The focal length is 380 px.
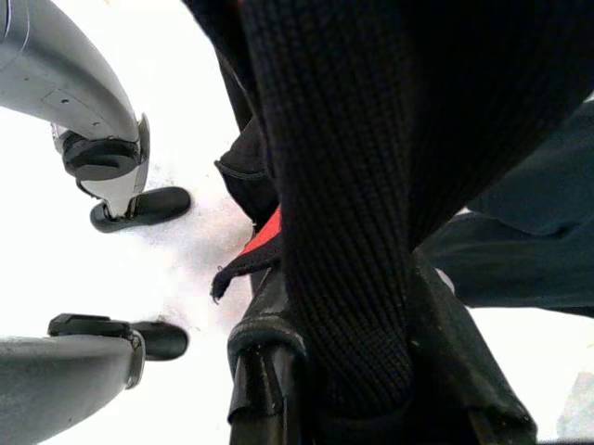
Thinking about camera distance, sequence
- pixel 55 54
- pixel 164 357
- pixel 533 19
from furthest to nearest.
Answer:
pixel 164 357 > pixel 55 54 > pixel 533 19

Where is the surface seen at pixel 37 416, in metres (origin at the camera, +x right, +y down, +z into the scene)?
(-0.167, 0.128, 0.240)

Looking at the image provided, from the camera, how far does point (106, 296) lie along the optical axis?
0.659m

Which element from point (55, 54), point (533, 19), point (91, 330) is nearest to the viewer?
point (533, 19)

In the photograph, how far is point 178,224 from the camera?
707mm

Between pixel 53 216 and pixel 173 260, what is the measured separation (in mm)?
230

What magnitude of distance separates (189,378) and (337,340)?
68.5 cm

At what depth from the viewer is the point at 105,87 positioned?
311 mm

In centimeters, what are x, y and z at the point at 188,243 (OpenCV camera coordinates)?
(-20.5, 4.8, 70.3)

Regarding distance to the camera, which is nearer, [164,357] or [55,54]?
[55,54]

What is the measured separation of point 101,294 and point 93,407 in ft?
1.318

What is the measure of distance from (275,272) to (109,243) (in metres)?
0.694

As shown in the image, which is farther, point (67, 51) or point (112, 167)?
point (112, 167)

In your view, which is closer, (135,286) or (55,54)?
(55,54)

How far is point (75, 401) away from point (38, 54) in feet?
0.802

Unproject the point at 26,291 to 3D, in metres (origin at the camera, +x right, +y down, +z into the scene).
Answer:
(-0.470, 0.128, 0.644)

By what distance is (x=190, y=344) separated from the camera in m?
0.664

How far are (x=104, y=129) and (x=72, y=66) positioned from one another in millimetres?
84

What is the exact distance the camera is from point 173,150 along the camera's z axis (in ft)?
2.431

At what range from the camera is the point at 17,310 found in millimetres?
636

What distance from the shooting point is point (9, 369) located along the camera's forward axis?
0.222 m

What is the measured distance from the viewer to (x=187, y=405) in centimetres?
64.8

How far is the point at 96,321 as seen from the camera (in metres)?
0.382
